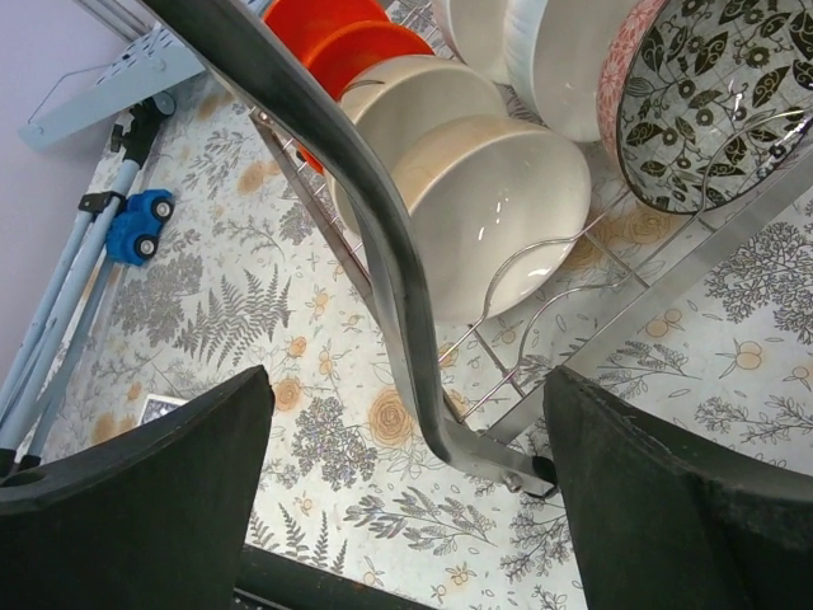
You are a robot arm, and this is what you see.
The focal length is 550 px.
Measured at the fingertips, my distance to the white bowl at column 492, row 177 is 14 centimeters.
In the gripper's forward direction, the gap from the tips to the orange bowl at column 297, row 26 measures 32 centimeters.
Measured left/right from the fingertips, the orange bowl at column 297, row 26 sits 8 centimeters to the left.
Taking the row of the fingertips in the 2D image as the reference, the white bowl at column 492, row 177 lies above it.
